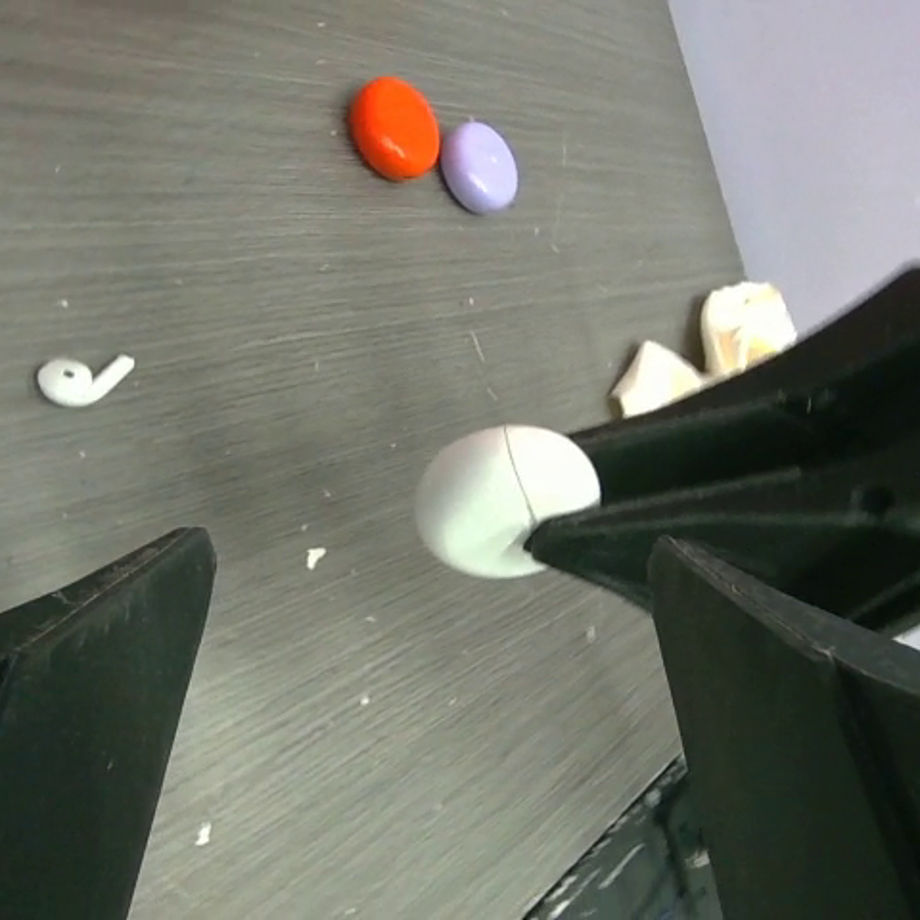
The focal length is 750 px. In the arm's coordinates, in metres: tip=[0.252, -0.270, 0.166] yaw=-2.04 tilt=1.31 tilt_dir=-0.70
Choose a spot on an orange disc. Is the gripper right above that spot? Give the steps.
Orange disc: at (393, 125)
Going straight down, the gripper lands at: (141, 619)
Offset right in the image ≈ 0.074 m
Offset up in the image ≈ 0.236 m
Image right, in the arm's axes = (cos(yaw), sin(yaw)) = (cos(-2.04), sin(-2.04)) = (-0.452, -0.892)
Image up, in the arm's axes = (-sin(yaw), cos(yaw)) = (0.892, -0.452)
Move = offset right × image right + offset up × image up = 0.074 × (-0.452, -0.892) + 0.236 × (0.892, -0.452) = (0.177, -0.173) m
Target = tip + move = (0.252, -0.270) + (0.177, -0.173) = (0.429, -0.443) m
Length of the move = √(0.177² + (-0.173)²) = 0.248 m
Lined up (within 0.02 m)? 0.248 ≥ 0.02, so no
